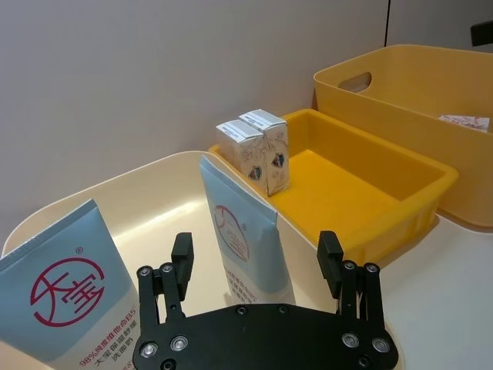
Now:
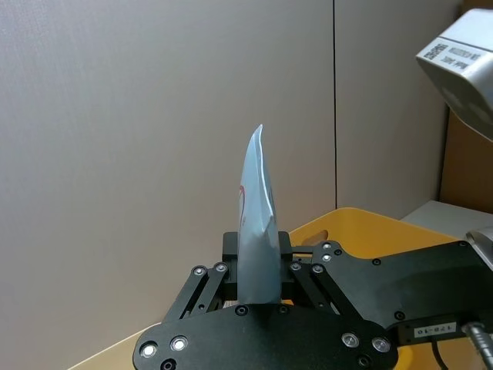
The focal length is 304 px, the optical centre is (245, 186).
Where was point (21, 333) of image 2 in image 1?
[39, 141]
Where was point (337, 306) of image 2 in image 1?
on the gripper
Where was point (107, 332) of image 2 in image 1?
[126, 155]
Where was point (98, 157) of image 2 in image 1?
out of view
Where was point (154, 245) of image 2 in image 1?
[166, 61]
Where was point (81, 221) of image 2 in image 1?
[75, 16]
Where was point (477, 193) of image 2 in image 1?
out of view
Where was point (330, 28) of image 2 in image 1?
out of view
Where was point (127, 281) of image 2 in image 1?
[140, 101]
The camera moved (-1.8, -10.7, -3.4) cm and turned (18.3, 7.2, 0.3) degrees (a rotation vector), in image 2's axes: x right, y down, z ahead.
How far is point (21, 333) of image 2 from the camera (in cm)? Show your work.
Same point in image 1: (39, 141)
Lens distortion: small
Without the rotation = (39, 141) rotated by (-18.3, -7.2, -0.3) degrees = (-24, 241)
Shift in y = 241 - 333 = -92 px
Pixels from centre = 241 - 186 = 55 px
Depth = (focal length × move down - pixels from centre × move ahead) / shift = (304 × (-10.7) - 55 × (-3.4)) / (-92) = (-3252.8 - (-187)) / (-92) = -3065.8 / (-92) = 33.3 cm
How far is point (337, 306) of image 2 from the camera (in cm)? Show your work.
Same point in image 1: it moves with the camera, so can't triangulate
Estimated depth ≈ 14.1 cm
